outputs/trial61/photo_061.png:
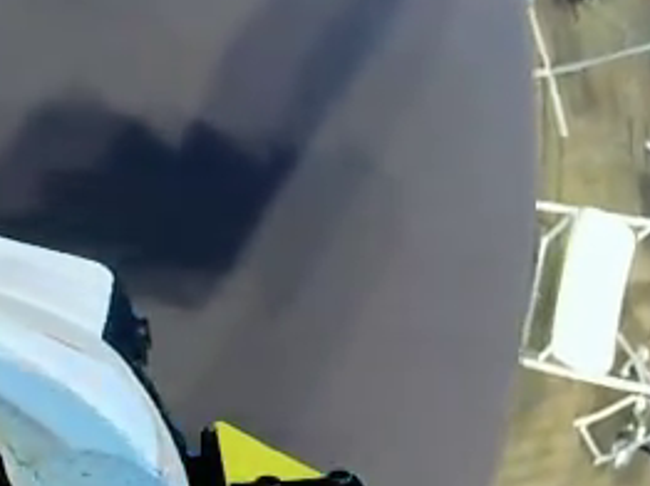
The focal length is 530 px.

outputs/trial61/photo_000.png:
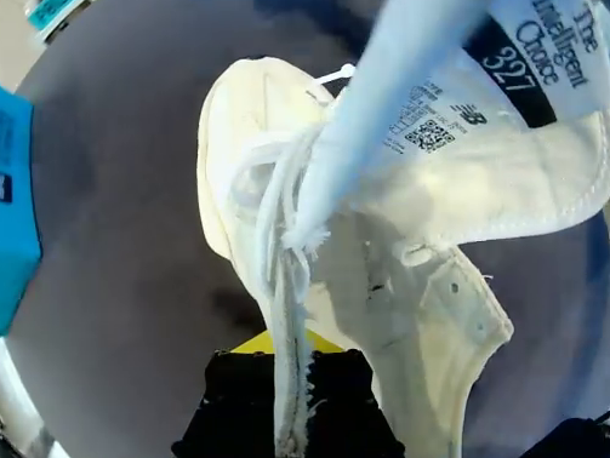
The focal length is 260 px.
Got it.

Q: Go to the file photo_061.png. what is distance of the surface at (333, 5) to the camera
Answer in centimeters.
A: 44.7 centimeters
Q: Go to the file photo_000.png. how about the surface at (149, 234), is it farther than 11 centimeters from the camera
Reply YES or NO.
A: YES
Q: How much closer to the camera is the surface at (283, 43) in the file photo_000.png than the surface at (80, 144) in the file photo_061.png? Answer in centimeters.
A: 14.3 centimeters
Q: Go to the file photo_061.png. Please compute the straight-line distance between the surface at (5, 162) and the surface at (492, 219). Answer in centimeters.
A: 46.1 centimeters
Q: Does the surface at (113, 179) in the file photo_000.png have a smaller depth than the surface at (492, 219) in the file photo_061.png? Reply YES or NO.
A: YES
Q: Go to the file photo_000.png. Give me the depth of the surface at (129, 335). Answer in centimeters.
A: 18.2 centimeters
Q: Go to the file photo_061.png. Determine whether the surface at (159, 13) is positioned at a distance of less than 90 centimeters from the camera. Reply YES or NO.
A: YES
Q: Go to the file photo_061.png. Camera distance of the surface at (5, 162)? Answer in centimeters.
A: 32.3 centimeters
